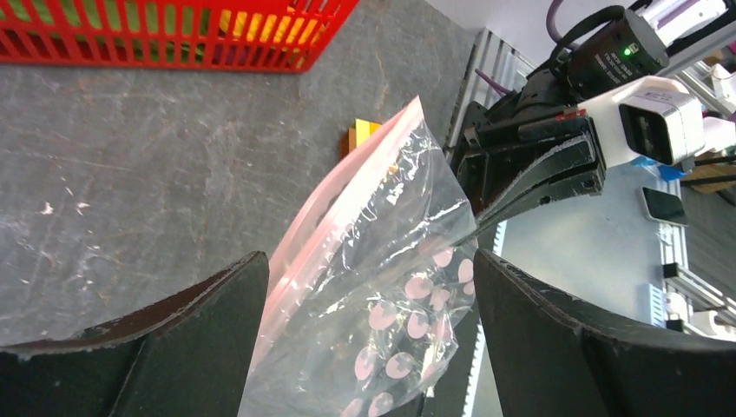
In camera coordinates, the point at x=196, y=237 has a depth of three hundred seventy-six millimetres.
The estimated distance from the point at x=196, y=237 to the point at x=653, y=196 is eight hundred sixty-four millimetres.
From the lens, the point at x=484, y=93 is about six hundred fifty-five millimetres away.
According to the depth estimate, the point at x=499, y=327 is one hundred seventeen millimetres from the camera.
